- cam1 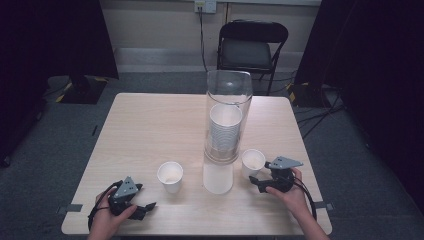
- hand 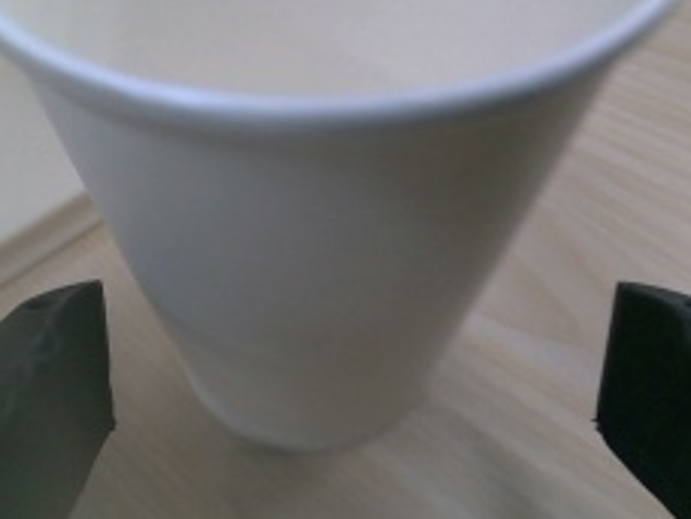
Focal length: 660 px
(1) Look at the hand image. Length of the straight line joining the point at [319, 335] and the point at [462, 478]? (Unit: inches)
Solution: Approximately 2.1 in.
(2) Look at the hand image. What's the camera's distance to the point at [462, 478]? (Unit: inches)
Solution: Roughly 4.8 in from the viewpoint.
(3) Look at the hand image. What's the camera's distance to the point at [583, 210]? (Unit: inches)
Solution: Estimated at 6.5 in.
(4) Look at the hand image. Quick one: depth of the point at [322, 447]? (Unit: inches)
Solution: The point at [322, 447] sits about 4.8 in away.
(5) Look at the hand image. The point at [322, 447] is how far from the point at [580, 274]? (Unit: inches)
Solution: Close to 2.8 in.
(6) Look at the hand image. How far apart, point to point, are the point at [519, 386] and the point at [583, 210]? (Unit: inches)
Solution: That's roughly 2.1 in.
